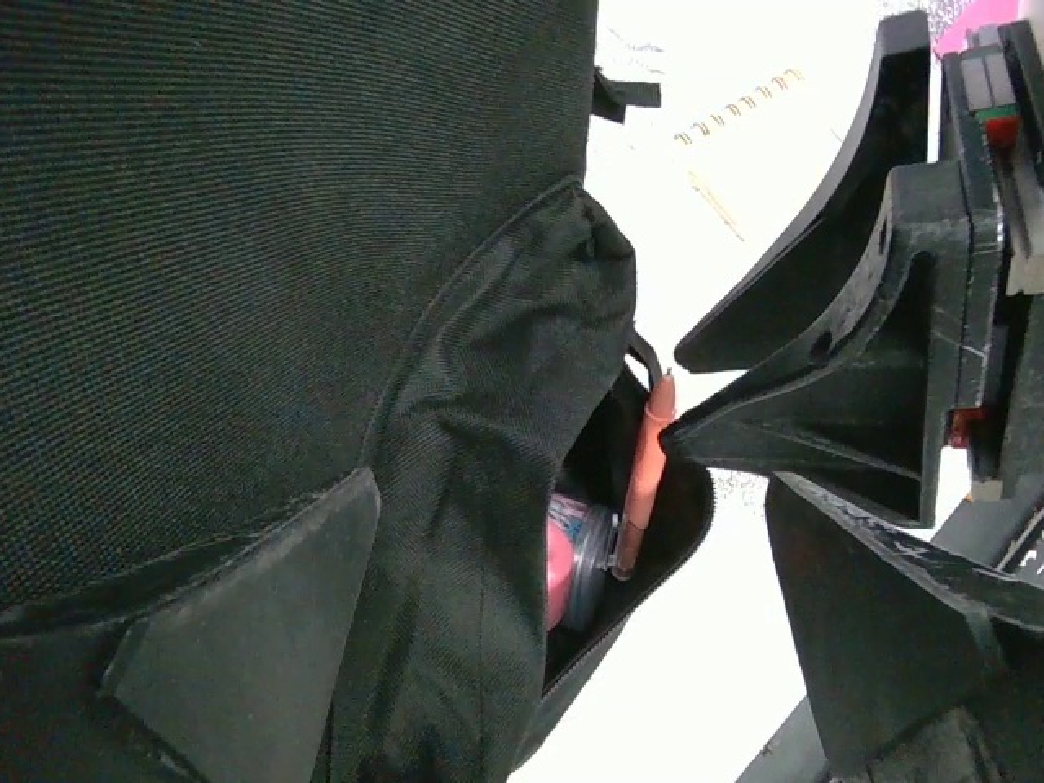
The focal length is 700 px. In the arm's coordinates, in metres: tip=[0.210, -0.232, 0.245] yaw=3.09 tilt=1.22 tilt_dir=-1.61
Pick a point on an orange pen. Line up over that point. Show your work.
Orange pen: pixel (646, 490)
Spot straight below the gripper: (572, 563)
Offset right in the image ~ 0.029 m
Offset up in the image ~ 0.026 m
Image right, in the arm's axes = (cos(yaw), sin(yaw)) = (cos(3.09), sin(3.09)) = (-0.999, 0.052)
Image up, in the arm's axes = (-sin(yaw), cos(yaw)) = (-0.052, -0.999)
Move = offset right * image right + offset up * image up = 0.029 * (-0.999, 0.052) + 0.026 * (-0.052, -0.999) = (-0.030, -0.024) m
Goal = tip + move = (0.210, -0.232) + (-0.030, -0.024) = (0.180, -0.256) m
Distance to move = sqrt((-0.030)**2 + (-0.024)**2) = 0.038 m
Lined up before moving (within 0.02 m)? 0.038 >= 0.02, so no
